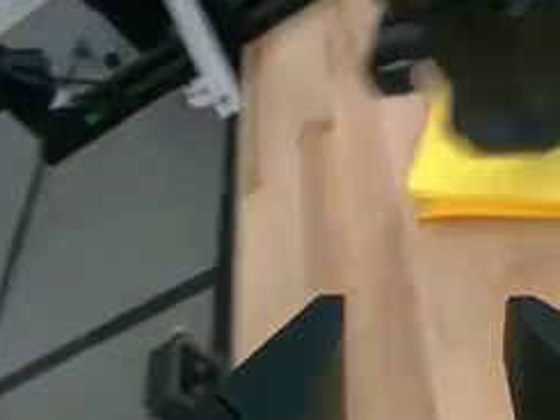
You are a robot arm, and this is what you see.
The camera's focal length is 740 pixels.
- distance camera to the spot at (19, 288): 2.62 m
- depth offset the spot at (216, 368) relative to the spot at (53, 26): -3.35 m
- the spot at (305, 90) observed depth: 0.67 m
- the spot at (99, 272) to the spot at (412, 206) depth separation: 1.86 m
